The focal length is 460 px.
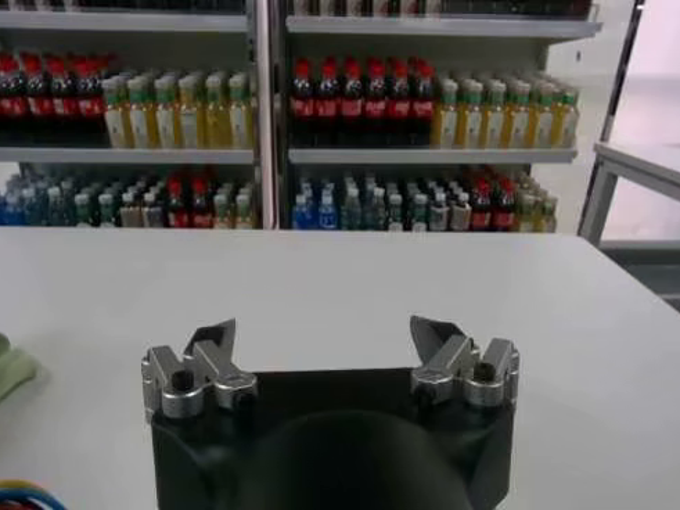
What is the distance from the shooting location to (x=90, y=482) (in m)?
0.27

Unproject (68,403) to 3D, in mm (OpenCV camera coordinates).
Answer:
(-194, 106, 322)

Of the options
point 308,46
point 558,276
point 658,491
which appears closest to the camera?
point 658,491

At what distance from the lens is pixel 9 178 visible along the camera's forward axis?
1.64 m

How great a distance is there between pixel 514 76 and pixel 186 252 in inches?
53.25

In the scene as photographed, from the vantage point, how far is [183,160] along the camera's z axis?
1369mm

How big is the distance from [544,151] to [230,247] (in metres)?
1.18

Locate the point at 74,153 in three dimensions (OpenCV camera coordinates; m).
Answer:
(-0.778, -0.297, 1.329)

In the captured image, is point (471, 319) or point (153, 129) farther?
point (153, 129)

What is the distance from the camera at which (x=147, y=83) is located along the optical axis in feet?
4.45

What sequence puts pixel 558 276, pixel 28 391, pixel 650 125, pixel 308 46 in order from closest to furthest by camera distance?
pixel 28 391, pixel 558 276, pixel 308 46, pixel 650 125

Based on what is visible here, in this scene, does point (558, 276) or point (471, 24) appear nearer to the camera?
point (558, 276)

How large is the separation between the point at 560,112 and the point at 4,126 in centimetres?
166.3

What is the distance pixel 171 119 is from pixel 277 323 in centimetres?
112.5

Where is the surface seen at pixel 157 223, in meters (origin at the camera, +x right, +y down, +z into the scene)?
(-0.585, -0.099, 1.459)

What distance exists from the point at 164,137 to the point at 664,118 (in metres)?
2.08

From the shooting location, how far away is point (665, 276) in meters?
2.21

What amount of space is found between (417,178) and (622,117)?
1.08 m

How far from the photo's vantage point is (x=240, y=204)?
1.45m

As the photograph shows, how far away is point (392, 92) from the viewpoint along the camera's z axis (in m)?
1.36

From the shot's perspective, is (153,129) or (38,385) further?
(153,129)

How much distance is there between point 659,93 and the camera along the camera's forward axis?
6.540 feet

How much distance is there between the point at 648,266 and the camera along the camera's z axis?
229.8 cm
